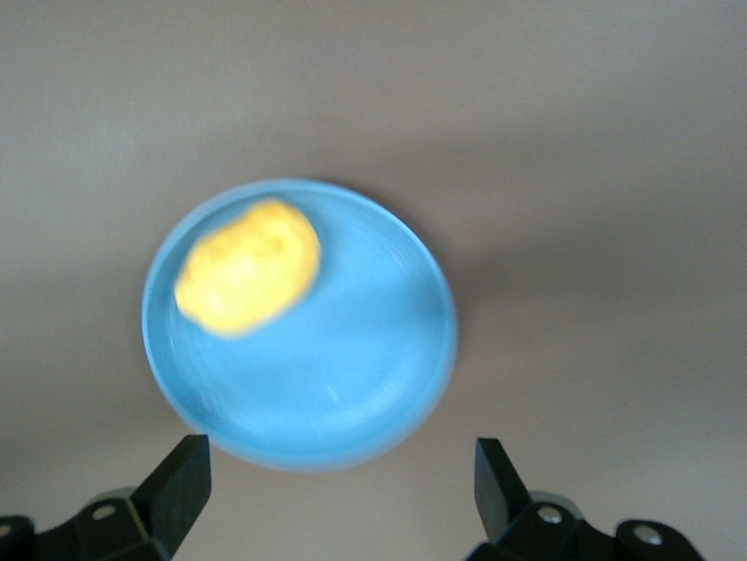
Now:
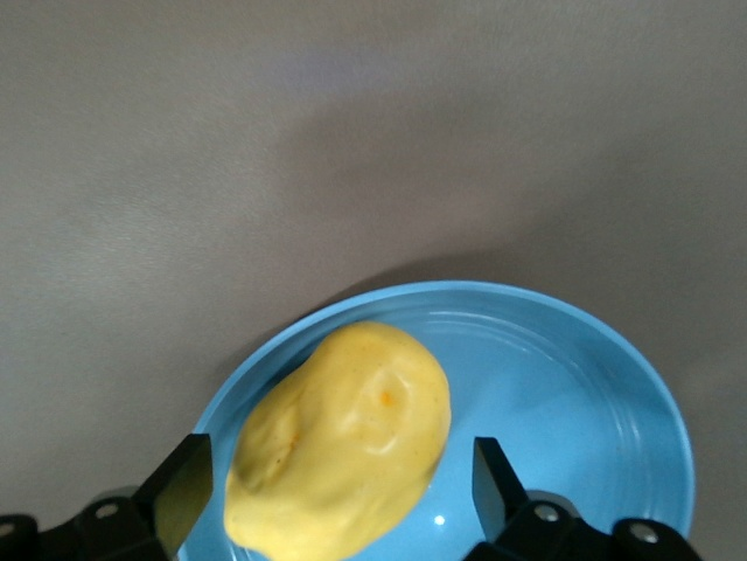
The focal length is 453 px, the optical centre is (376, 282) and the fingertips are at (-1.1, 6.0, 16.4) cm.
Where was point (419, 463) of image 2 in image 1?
[292, 278]
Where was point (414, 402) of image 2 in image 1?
[293, 246]
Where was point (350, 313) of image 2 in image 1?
[272, 196]
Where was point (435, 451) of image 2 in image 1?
[302, 277]
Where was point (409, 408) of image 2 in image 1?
[289, 248]
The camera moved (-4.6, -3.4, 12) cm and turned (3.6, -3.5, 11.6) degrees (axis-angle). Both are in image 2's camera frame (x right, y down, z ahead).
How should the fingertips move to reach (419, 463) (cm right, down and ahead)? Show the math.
In image 1: (292, 278)
Lens distortion: small
With the camera's turn undone = (292, 278) rotated by (-3.6, 3.5, -11.6) degrees = (324, 320)
Parallax in y = 320 − 463 = -143 px
Pixels from centre = 320 − 282 = 38 px
Depth = (focal length × move down − pixels from centre × move ahead) ÷ parallax = (453 × (-3.4) − 38 × 12) ÷ (-143) = (-1540.2 − 456) ÷ (-143) = -1996.2 ÷ (-143) = 14.0 cm
Right of the camera = (x − centre x) × depth ÷ focal length = (419 − 376) × 14.0 ÷ 453 = 1.3 cm
Down from the camera = (y − centre y) × depth ÷ focal length = (463 − 282) × 14.0 ÷ 453 = 5.6 cm
From the fingertips = (right, down, depth) − fingertips = (1.3, 5.6, 14.0) − (-1.1, 6.0, 16.4) = (2.4, -0.4, -2.4) cm
Would the fingertips close on that exact spot? maybe
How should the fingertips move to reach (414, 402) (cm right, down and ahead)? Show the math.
In image 1: (293, 246)
Lens distortion: small
With the camera's turn undone = (293, 246) rotated by (-3.6, 3.5, -11.6) degrees = (319, 289)
Parallax in y = 289 − 402 = -113 px
Pixels from centre = 289 − 282 = 7 px
Depth = (focal length × move down − pixels from centre × move ahead) ÷ parallax = (453 × (-3.4) − 7 × 12) ÷ (-113) = (-1540.2 − 84) ÷ (-113) = -1624.2 ÷ (-113) = 14.4 cm
Right of the camera = (x − centre x) × depth ÷ focal length = (414 − 376) × 14.4 ÷ 453 = 1.2 cm
Down from the camera = (y − centre y) × depth ÷ focal length = (402 − 282) × 14.4 ÷ 453 = 3.8 cm
From the fingertips = (right, down, depth) − fingertips = (1.2, 3.8, 14.4) − (-1.1, 6.0, 16.4) = (2.3, -2.2, -2.0) cm
Would the fingertips close on that exact spot? no
